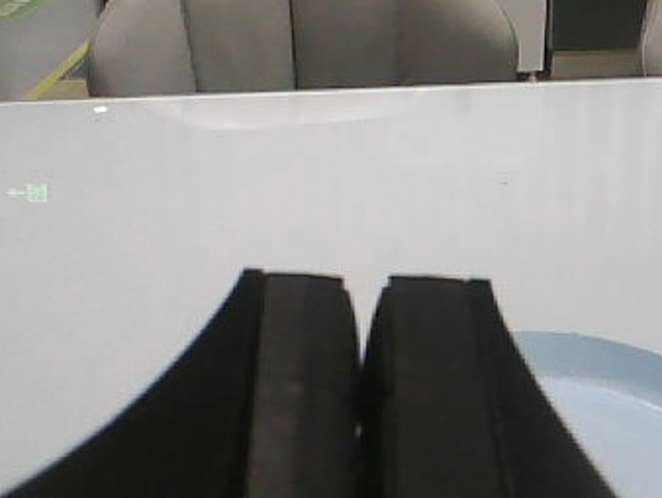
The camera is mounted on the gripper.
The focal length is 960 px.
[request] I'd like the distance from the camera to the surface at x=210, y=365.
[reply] 97 mm.
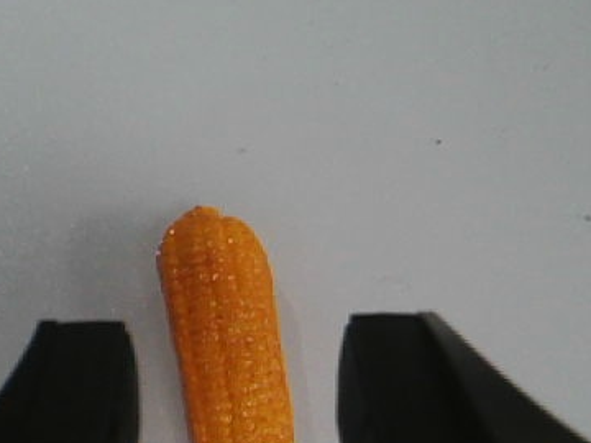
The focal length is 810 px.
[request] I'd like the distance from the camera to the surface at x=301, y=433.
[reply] 360 mm.
